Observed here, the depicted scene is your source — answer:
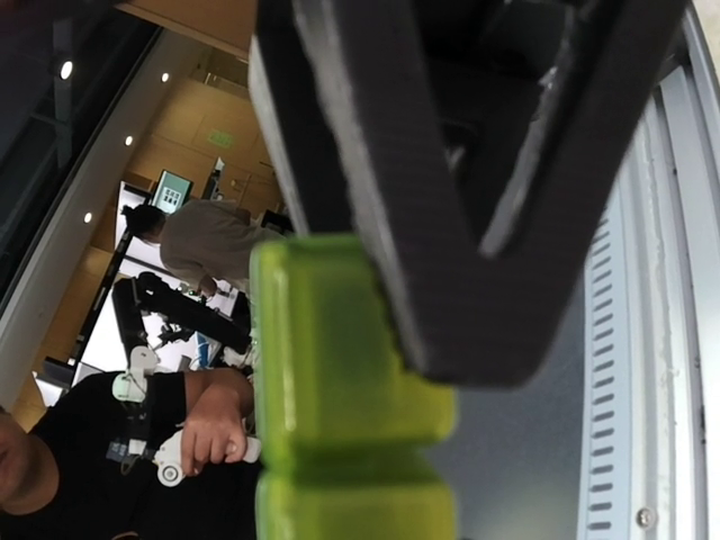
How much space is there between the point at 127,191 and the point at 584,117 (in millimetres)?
3707

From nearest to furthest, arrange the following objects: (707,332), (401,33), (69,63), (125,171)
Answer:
1. (401,33)
2. (707,332)
3. (69,63)
4. (125,171)

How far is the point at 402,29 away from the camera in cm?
6.1

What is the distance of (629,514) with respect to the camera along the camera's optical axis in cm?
27.4

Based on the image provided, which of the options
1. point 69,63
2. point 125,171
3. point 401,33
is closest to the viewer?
point 401,33

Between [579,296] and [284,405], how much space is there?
1.174ft

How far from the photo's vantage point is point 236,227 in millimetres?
2851

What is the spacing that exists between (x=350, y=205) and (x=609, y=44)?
0.195 feet

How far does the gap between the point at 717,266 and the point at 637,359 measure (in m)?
0.071

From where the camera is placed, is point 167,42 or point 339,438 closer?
point 339,438

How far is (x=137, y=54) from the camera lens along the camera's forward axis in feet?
19.691

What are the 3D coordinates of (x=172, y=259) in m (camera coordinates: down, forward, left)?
(-0.054, 2.702, 0.878)

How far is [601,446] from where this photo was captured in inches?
12.40

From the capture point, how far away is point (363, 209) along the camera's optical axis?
0.065m

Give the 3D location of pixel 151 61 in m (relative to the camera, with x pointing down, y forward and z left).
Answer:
(-2.326, 5.970, 2.258)

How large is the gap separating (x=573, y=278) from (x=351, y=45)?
1.42 inches

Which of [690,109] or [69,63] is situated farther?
[69,63]

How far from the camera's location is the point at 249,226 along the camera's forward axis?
2.913 metres

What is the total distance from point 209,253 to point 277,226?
0.881 meters

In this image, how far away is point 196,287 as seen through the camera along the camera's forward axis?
8.938 ft

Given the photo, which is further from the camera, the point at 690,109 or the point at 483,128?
the point at 690,109

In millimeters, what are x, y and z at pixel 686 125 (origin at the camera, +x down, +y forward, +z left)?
(-95, 339, -218)

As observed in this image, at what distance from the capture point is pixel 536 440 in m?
0.374
